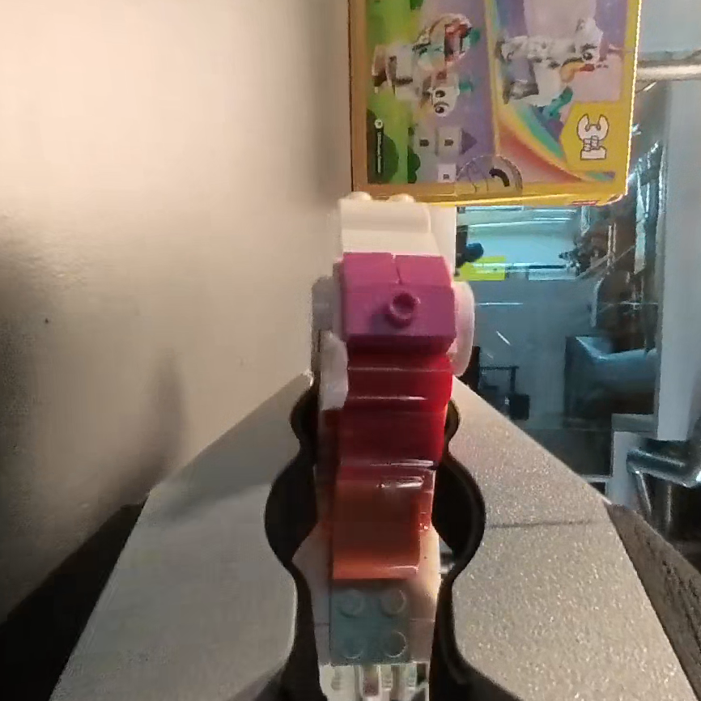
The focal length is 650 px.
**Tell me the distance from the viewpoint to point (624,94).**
0.339 m

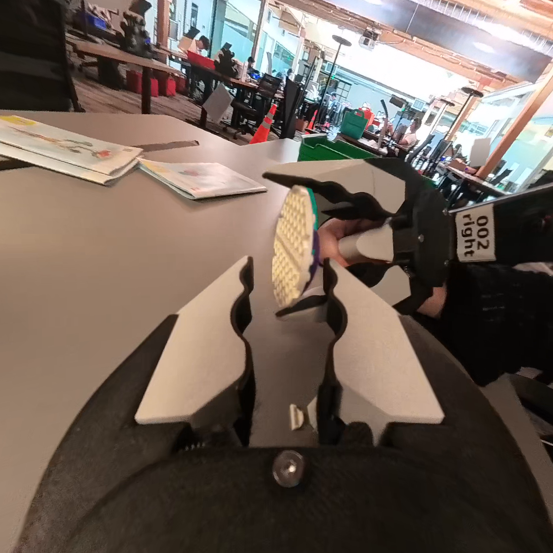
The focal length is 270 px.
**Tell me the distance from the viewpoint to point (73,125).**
0.469 m

